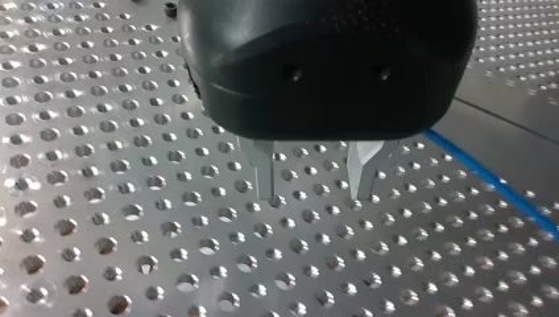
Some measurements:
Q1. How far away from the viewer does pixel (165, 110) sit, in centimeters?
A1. ~23.4 centimeters

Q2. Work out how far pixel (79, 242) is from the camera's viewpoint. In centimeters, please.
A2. ~17.7 centimeters

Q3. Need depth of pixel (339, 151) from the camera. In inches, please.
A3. ~9.8 inches

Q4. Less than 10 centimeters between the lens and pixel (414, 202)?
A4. no

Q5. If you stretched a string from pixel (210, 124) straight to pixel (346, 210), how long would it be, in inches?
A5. ~3.7 inches

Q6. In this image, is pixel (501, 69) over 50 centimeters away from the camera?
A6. no

